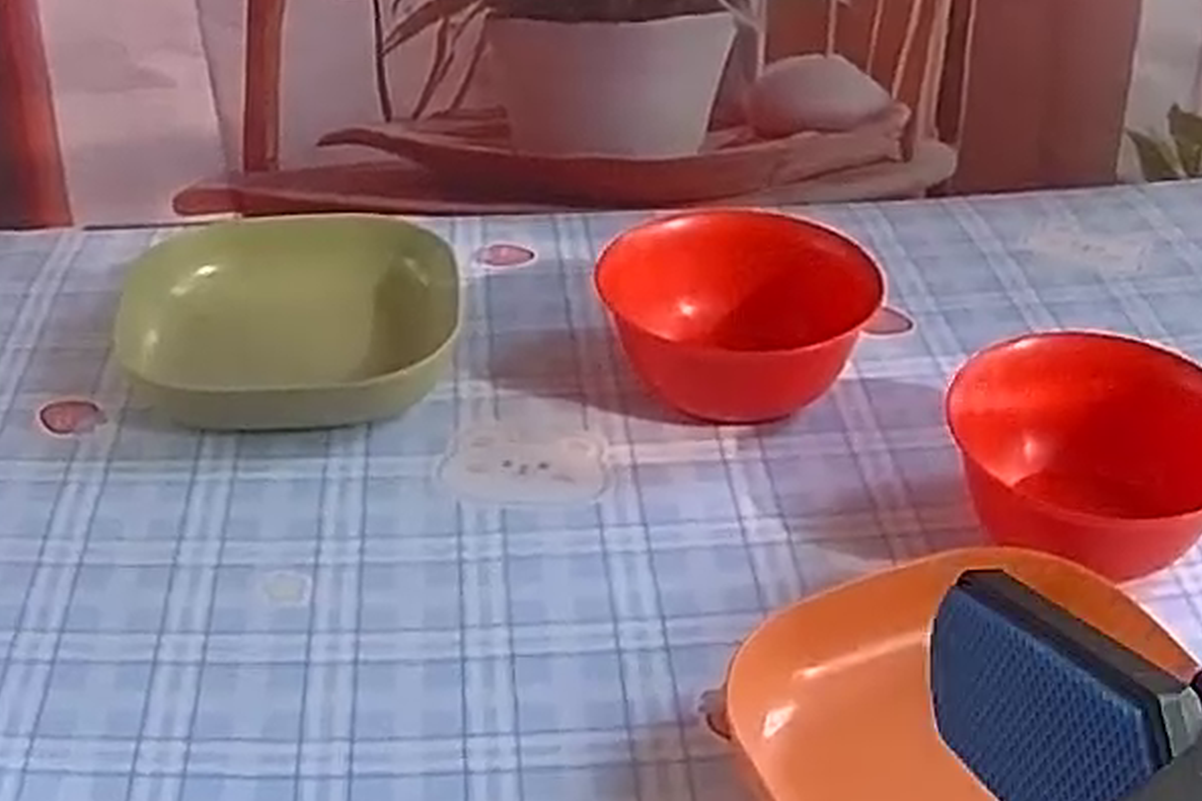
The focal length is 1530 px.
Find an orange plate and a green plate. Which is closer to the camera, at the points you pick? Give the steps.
Orange plate: pixel (846, 759), depth ≈ 44.1 cm
Green plate: pixel (270, 319), depth ≈ 70.4 cm
Compare the depths: 44.1 < 70.4
Closer to the camera: orange plate
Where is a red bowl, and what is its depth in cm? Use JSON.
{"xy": [1103, 447], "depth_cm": 55.8}
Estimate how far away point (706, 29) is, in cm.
86.6
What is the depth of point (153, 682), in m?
0.498
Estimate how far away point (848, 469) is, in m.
0.586
